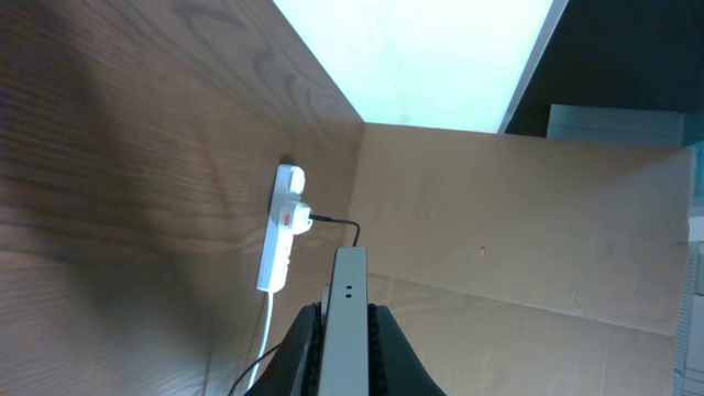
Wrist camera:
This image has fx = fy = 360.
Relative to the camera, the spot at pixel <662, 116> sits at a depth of 84.3 cm.
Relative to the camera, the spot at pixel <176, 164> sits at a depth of 37.5 cm.
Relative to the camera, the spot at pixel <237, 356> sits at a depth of 55.2 cm.
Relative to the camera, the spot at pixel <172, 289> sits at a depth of 39.5 cm.
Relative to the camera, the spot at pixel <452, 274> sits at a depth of 90.3 cm.
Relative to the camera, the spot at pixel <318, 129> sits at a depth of 72.6 cm.
